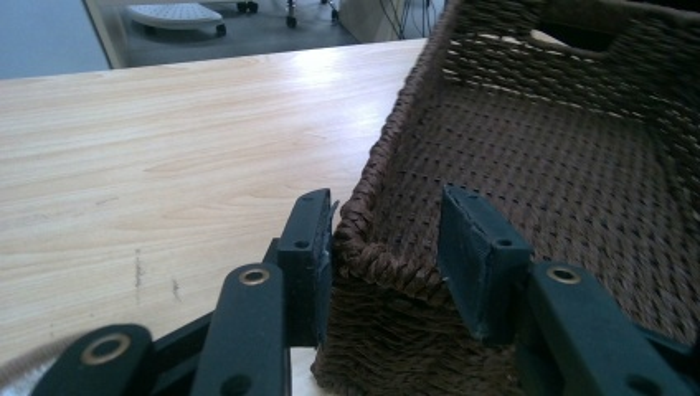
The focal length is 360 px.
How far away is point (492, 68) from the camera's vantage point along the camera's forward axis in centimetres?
41.0

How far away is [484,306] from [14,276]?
0.890ft

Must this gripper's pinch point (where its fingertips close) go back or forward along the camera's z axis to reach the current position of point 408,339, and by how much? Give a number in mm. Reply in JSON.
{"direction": "forward", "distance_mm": 21}

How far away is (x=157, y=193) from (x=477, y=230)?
0.26 meters

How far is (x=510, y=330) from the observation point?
0.252ft

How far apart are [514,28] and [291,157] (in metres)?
0.28

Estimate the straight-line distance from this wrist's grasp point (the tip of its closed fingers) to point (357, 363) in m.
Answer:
0.09

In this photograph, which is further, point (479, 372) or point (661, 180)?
point (661, 180)

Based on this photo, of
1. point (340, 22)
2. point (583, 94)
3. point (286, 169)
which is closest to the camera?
point (286, 169)

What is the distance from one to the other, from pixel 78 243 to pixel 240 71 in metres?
0.26

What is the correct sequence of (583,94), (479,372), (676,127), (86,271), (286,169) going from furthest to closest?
1. (583,94)
2. (676,127)
3. (286,169)
4. (86,271)
5. (479,372)

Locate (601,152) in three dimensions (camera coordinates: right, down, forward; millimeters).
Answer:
(250, -45, 354)

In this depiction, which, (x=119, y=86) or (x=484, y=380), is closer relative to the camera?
(x=484, y=380)

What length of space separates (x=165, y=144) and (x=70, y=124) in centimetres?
9.1

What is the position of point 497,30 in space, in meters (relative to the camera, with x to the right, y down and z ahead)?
(0.161, -0.184, 0.390)

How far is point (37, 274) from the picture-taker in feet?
0.71

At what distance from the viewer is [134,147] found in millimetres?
305

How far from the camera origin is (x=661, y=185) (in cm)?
32.7

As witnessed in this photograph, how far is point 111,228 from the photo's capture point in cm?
24.6

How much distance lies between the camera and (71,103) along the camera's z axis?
0.34 meters

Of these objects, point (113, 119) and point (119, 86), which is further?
point (119, 86)

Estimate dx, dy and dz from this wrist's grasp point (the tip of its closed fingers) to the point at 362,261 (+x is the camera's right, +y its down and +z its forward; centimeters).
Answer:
(-0.6, 1.1, -0.9)

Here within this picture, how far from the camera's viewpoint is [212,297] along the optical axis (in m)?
0.22

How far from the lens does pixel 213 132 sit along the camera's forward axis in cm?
33.1

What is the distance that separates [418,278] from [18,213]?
28.7 cm

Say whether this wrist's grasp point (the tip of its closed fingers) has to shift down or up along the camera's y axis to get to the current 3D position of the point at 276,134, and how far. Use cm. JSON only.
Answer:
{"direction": "up", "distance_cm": 6.8}

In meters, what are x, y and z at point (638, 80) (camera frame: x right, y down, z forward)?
(0.282, -0.116, 0.348)
